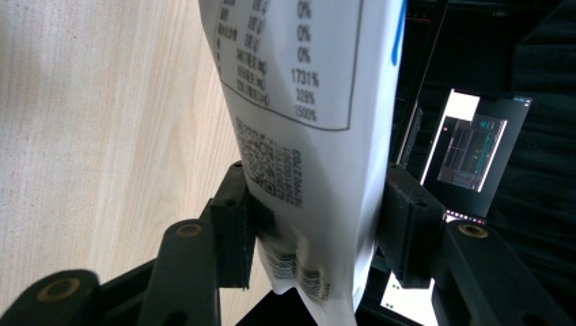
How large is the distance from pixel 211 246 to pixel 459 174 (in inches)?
53.11

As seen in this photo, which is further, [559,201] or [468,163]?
[559,201]

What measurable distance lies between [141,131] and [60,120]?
0.051m

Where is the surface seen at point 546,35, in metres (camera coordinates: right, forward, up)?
(1.054, 1.193, 0.516)

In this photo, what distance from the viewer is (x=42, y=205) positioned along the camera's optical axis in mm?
157

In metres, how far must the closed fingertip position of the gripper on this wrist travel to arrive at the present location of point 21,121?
0.139

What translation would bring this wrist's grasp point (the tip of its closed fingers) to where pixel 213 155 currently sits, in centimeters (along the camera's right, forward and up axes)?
(-7.9, 16.9, 1.3)

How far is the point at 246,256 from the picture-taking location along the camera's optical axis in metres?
0.081

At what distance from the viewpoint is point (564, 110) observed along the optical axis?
3.974 ft

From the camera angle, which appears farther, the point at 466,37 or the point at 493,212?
the point at 493,212

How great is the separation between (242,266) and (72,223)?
5.91 inches

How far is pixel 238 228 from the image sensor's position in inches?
3.05

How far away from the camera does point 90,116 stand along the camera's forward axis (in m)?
0.166

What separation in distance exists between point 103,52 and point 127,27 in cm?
2.0

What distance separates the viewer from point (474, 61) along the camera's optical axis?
1.185 meters

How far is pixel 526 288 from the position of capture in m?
0.052

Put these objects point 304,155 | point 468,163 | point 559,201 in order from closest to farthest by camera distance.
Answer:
point 304,155, point 468,163, point 559,201

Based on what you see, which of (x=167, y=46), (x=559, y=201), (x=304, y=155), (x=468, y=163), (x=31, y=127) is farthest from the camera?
(x=559, y=201)

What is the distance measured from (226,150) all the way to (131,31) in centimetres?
14.2

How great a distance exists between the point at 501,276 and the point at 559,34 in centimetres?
163.2

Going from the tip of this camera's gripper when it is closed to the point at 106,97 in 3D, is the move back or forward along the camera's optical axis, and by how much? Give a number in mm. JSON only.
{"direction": "forward", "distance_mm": 58}

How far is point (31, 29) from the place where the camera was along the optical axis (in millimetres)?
132

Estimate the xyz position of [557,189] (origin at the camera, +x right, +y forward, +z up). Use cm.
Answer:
(116.4, 126.2, -11.5)

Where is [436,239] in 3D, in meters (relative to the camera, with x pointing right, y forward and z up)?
(0.038, 0.075, -0.020)

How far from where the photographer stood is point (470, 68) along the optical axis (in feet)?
3.860

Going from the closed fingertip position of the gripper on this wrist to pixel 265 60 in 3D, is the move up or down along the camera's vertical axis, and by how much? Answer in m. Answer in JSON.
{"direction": "up", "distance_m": 0.026}

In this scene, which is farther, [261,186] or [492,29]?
[492,29]
